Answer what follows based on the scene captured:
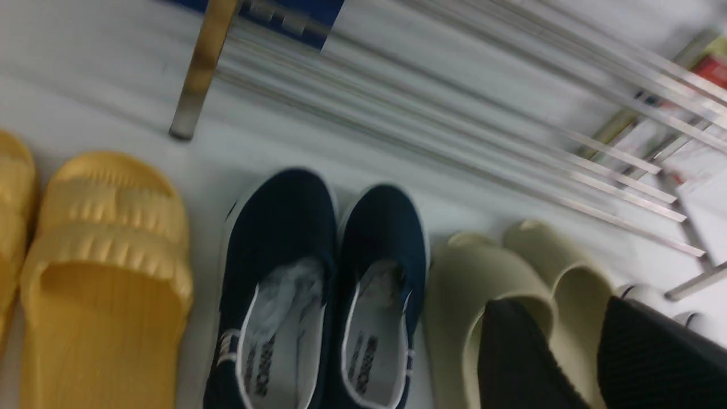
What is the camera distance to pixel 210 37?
0.408 m

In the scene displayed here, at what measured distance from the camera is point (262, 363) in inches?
14.06

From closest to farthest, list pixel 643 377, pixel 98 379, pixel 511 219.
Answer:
pixel 643 377, pixel 98 379, pixel 511 219

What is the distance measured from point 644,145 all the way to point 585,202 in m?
0.111

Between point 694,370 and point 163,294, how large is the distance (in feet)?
1.073

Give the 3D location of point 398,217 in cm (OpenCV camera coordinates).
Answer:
(2.8, 0.6, 44.2)

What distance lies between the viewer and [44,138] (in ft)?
1.342

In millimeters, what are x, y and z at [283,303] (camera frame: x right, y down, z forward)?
(-61, 68, 377)

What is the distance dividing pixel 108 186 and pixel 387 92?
1.183 ft

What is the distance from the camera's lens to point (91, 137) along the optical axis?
42.9 centimetres

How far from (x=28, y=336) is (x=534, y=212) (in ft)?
1.787

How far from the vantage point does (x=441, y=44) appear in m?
0.602

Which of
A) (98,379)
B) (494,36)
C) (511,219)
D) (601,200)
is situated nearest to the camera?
(98,379)

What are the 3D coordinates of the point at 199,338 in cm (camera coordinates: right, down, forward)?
(-11.9, 9.1, 36.7)

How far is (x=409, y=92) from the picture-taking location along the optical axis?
62.2 cm

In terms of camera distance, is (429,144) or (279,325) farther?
(429,144)

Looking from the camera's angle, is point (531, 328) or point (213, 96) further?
point (213, 96)

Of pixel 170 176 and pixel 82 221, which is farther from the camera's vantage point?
pixel 170 176

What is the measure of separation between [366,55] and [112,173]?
330 millimetres

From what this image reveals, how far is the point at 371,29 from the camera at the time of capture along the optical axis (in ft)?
1.923

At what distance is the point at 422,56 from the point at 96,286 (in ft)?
1.428

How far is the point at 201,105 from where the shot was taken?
0.459 meters

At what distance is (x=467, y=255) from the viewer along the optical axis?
47.5cm
